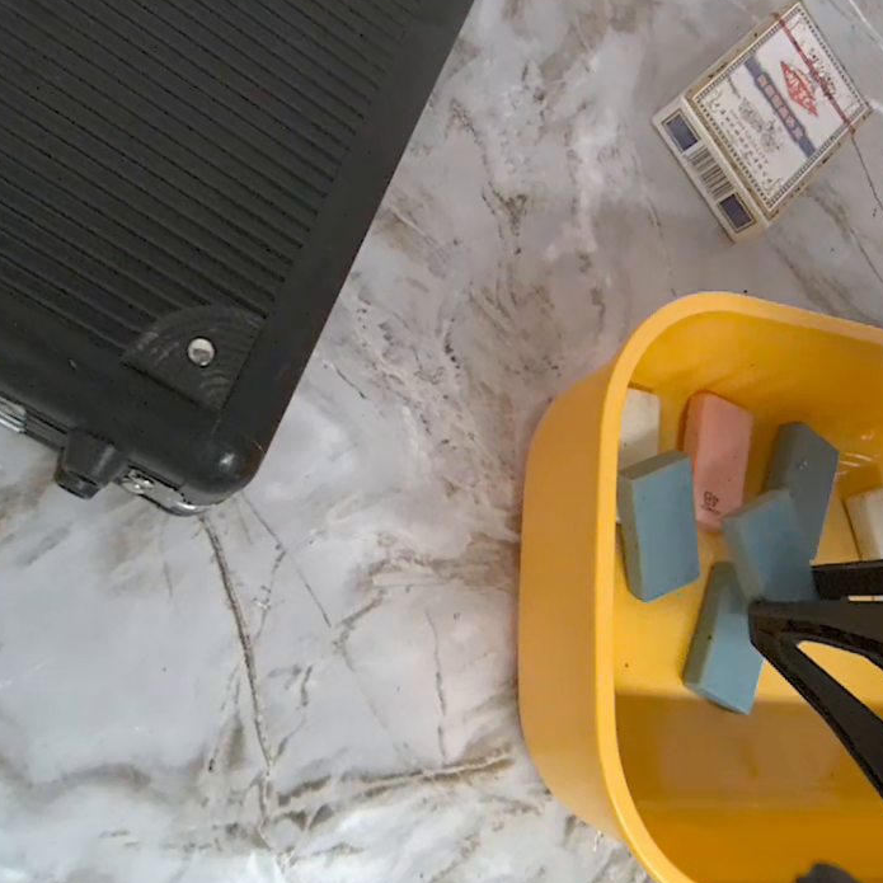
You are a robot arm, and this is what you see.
How much distance separates the camera from the box at (778, 106)?
(A) 346 mm (B) 653 mm
=> A
Edge to edge, how wide is the box at (778, 106)?
(A) 57 mm (B) 102 mm
=> A
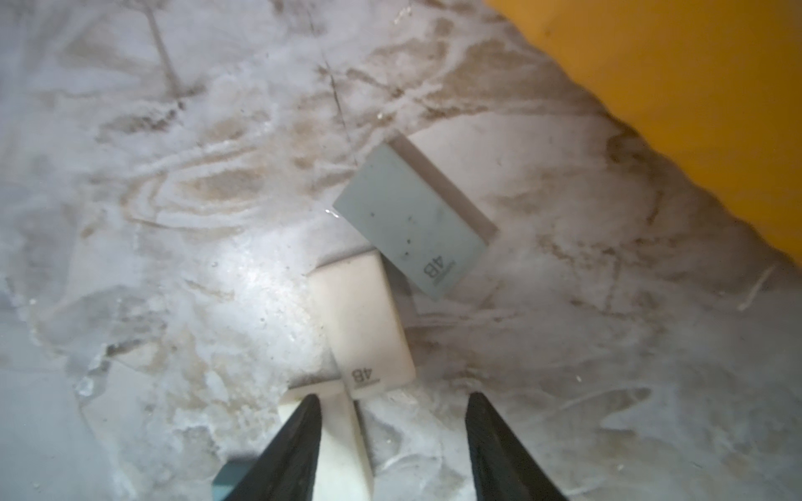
How much distance separates the camera from the white eraser at (349, 286)?
(A) 90 mm (B) 161 mm
=> A
Edge to edge, how wide is the white eraser at (349, 286), in millimeters?
=> 24 mm
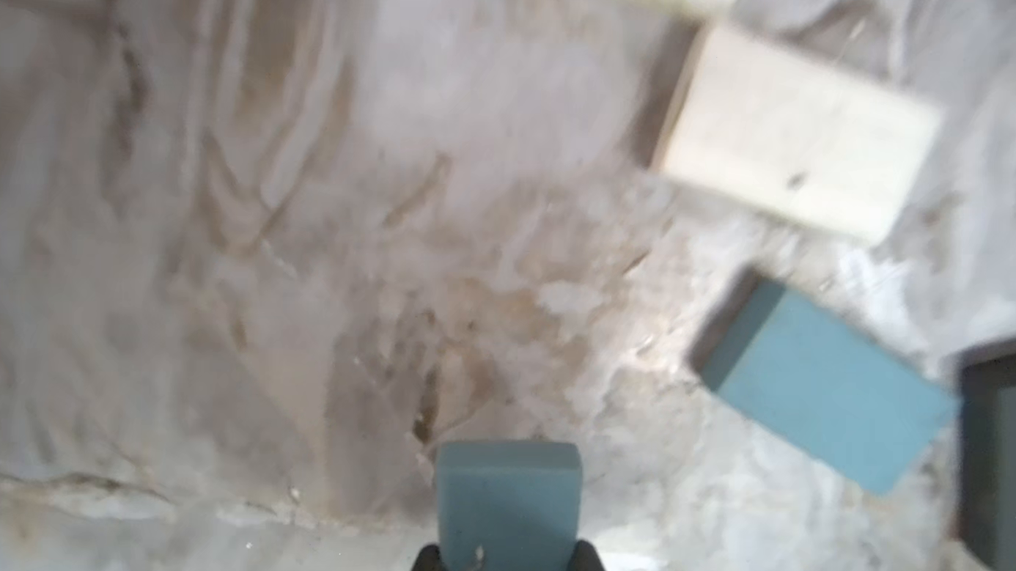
How much distance separates the camera from the blue eraser at (793, 368)?
(A) 46 mm (B) 95 mm
=> B
Edge to edge, how wide is the blue eraser at (793, 368)?
(A) 23 mm (B) 113 mm (C) 51 mm
=> A
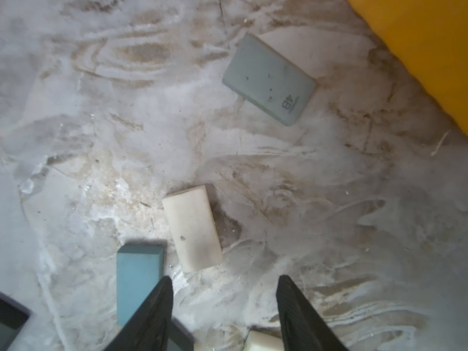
How much distance separates the camera from the blue eraser at (139, 259)?
(A) 222 mm (B) 113 mm (C) 57 mm
=> B
